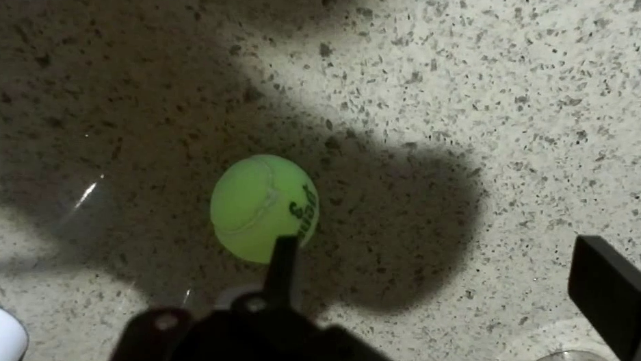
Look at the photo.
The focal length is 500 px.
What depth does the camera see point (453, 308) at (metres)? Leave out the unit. 0.40
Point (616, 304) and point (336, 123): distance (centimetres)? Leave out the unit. 22
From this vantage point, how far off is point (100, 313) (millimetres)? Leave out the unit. 413
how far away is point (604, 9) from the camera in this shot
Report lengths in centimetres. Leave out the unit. 28
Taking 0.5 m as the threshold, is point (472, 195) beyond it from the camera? No
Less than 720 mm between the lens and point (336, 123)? Yes
